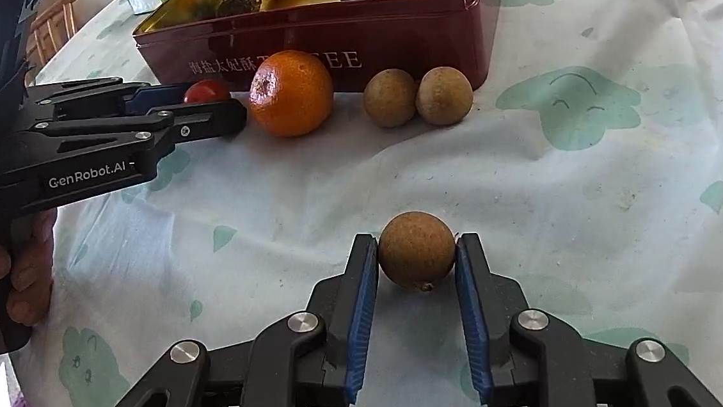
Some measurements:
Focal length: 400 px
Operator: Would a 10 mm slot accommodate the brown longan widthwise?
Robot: nope
